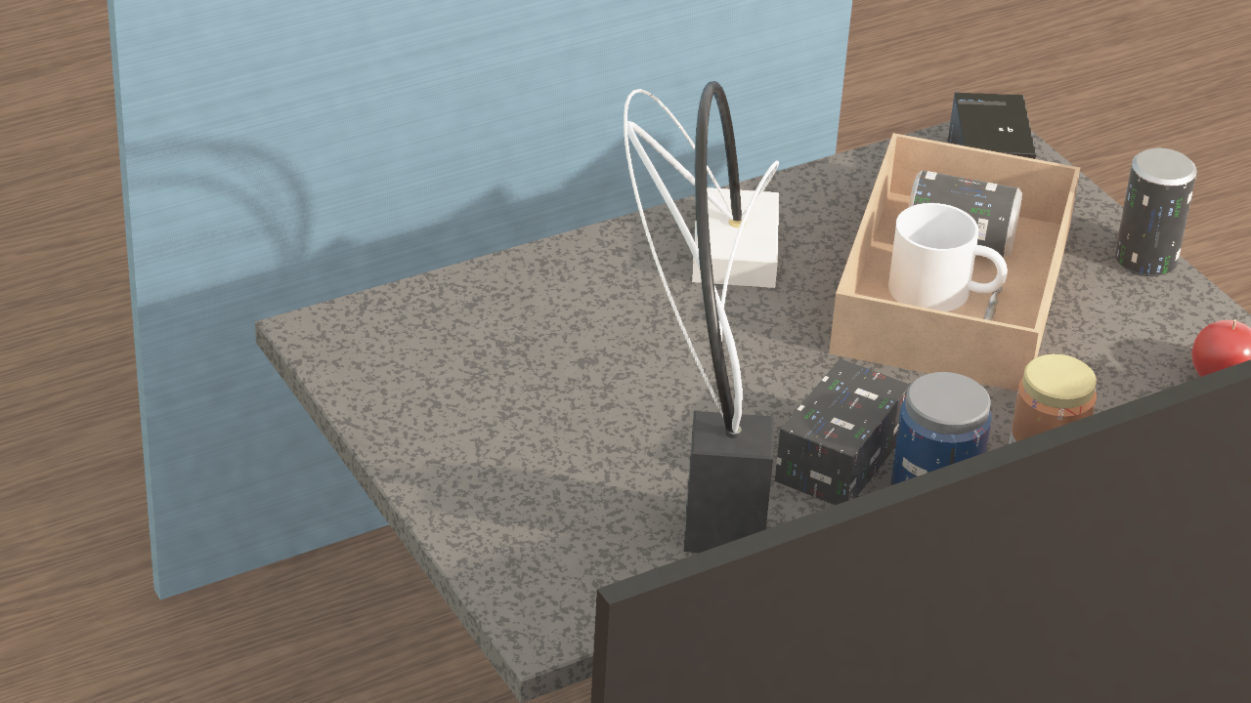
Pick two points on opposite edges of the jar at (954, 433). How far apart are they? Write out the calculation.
Physical span ≈ 8.2 cm
Edge pixels: (898, 425), (988, 438)
Apparent span = √((988 − 898)² + (438 − 425)²) = 91 px
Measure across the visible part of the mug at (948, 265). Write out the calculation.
Physical span ≈ 10.9 cm
Edge pixels: (943, 311), (956, 208)
Apparent span = √((956 − 943)² + (311 − 208)²) = 104 px
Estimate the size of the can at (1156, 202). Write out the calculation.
Physical span ≈ 13.2 cm
Edge pixels: (1142, 274), (1167, 150)
Apparent span = √((1167 − 1142)² + (274 − 150)²) = 126 px
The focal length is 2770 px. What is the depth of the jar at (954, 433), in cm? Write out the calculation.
Distance = focal length × physical span ÷ apparent span = 2770 × 8.2 ÷ 91 = 249.6 cm
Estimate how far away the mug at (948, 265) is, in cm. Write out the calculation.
Distance = focal length × physical span ÷ apparent span = 2770 × 10.9 ÷ 104 = 290.3 cm
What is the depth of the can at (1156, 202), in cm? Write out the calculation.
Distance = focal length × physical span ÷ apparent span = 2770 × 13.2 ÷ 126 = 290.2 cm
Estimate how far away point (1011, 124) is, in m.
2.98
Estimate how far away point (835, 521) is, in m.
2.22
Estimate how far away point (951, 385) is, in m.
2.54
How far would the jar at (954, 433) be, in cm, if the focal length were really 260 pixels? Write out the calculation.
Distance = focal length × physical span ÷ apparent span = 260 × 8.2 ÷ 91 = 23.4 cm
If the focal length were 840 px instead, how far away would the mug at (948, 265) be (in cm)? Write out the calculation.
Distance = focal length × physical span ÷ apparent span = 840 × 10.9 ÷ 104 = 88.0 cm
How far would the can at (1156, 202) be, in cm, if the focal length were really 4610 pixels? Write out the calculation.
Distance = focal length × physical span ÷ apparent span = 4610 × 13.2 ÷ 126 = 483.0 cm
